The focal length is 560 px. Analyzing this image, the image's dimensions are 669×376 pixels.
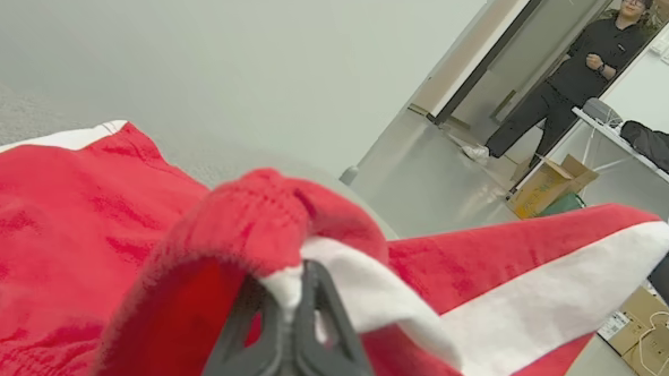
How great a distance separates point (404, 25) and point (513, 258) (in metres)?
0.959

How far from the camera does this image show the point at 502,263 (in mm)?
246

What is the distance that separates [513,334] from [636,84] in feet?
13.474

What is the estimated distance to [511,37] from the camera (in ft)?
15.301

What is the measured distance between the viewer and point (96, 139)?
37.5cm

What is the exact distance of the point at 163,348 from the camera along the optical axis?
119mm

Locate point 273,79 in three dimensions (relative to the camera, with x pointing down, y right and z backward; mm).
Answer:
(-191, -109, -997)

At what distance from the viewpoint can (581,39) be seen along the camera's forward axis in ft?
14.052

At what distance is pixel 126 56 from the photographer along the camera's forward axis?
77.9 cm

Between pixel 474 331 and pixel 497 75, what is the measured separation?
4.700m

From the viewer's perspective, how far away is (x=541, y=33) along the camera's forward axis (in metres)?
4.574

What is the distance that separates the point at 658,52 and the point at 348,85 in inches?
133.59

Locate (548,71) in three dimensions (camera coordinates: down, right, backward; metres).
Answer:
(-0.870, 1.612, -4.502)

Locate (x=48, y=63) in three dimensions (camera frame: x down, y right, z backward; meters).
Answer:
(-0.167, -0.379, -0.711)

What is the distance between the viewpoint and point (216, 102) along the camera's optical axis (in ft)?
3.098

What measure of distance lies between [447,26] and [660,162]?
273.6 centimetres

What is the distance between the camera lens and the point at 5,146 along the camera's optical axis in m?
0.326
